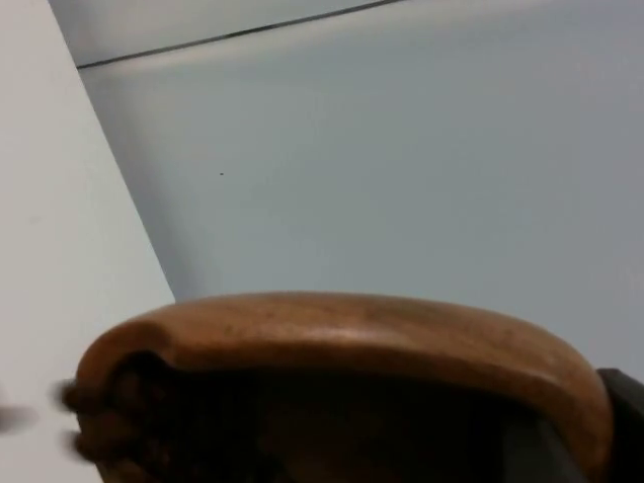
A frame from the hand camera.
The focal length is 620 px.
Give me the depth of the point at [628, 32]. About 16.7in.
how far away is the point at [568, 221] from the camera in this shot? It's 19.7in away.
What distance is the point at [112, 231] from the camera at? I'd say 20.0in.
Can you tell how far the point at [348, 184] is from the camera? It's about 20.2in away.
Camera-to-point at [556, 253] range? It's about 20.2in away.
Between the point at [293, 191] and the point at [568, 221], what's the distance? It comes to 8.9in.
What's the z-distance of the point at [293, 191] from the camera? The camera is 21.0in from the point at [293, 191].
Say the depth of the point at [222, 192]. Looks like 21.9in.
